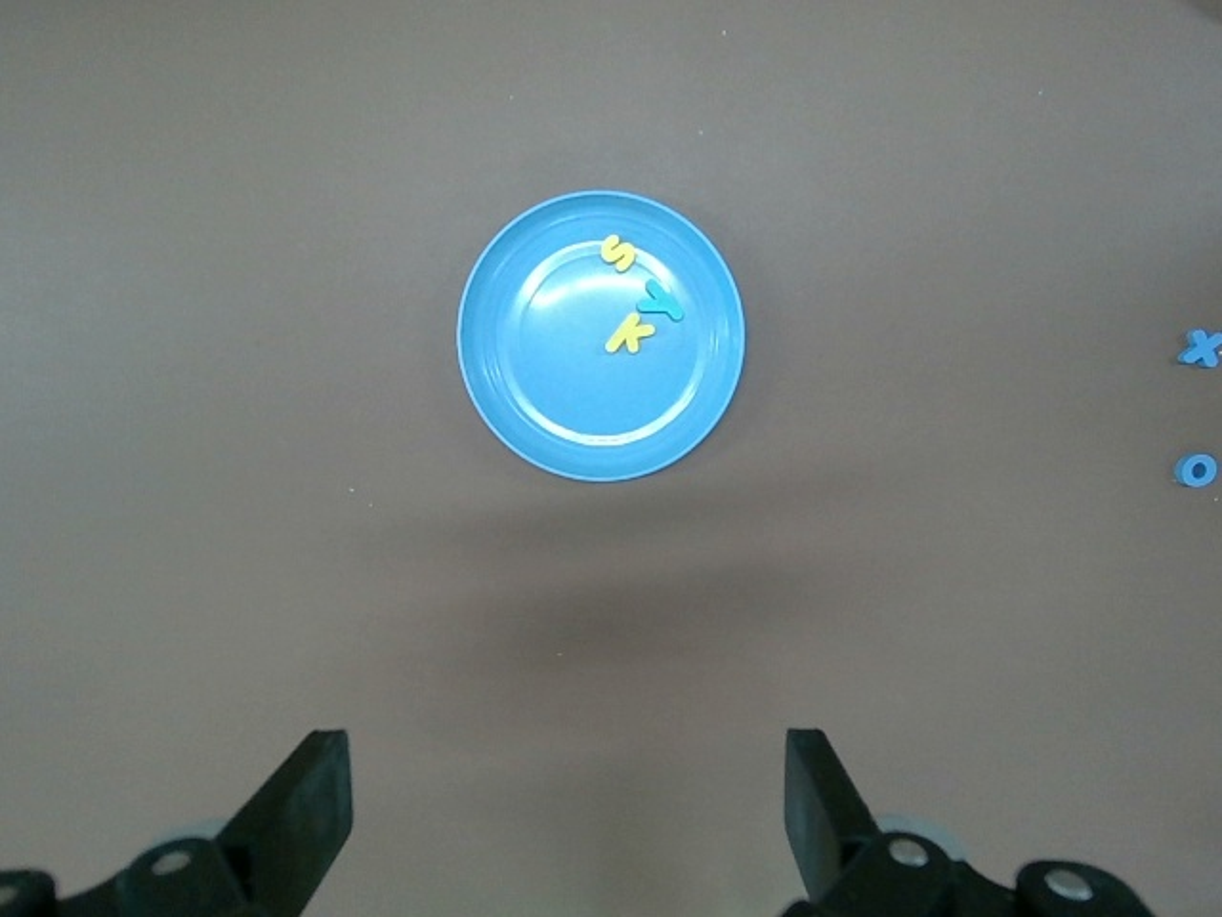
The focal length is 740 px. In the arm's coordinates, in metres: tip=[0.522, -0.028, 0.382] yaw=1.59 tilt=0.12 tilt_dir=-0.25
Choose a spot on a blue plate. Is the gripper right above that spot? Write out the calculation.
Blue plate: pixel (600, 316)
Spot straight below the gripper: (618, 446)
Offset right in the picture: about -0.011 m
Offset up in the picture: about 0.092 m
Picture right, in the arm's axes = (cos(yaw), sin(yaw)) = (cos(1.59), sin(1.59)) = (-0.019, 1.000)
Picture up, in the arm's axes = (-sin(yaw), cos(yaw)) = (-1.000, -0.019)
Move = offset right * picture right + offset up * picture up = -0.011 * (-0.019, 1.000) + 0.092 * (-1.000, -0.019) = (-0.092, -0.013) m
Goal = tip + move = (0.522, -0.028) + (-0.092, -0.013) = (0.430, -0.041) m
Length of the move = sqrt((-0.092)^2 + (-0.013)^2) = 0.093 m
Lined up (within 0.02 m)? 0.093 >= 0.02, so no
